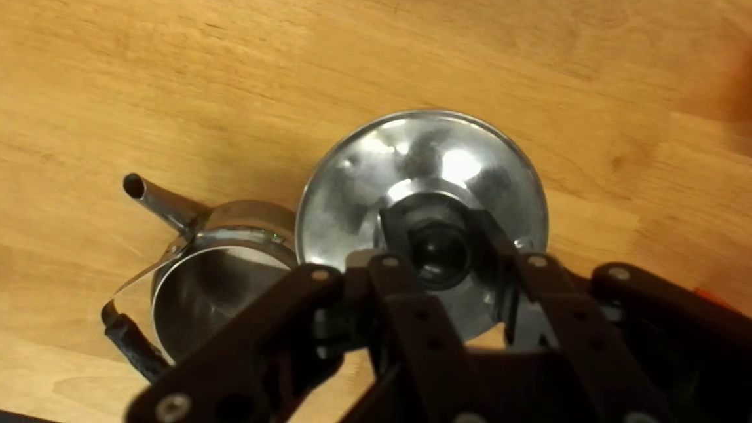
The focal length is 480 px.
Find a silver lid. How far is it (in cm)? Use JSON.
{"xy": [433, 152], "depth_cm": 16.9}
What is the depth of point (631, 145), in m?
0.33
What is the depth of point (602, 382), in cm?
7.7
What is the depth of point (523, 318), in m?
0.12
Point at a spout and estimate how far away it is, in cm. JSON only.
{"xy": [174, 209], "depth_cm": 27.8}
